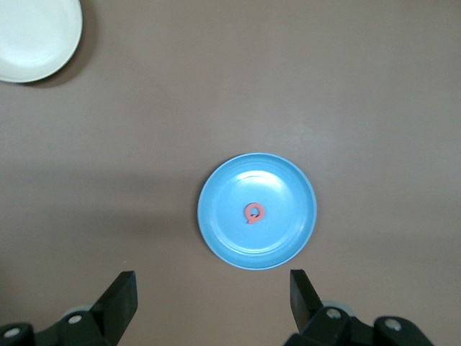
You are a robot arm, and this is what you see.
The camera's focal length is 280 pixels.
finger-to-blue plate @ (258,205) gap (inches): 12.5
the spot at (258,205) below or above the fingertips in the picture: above
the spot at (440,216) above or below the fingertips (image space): above
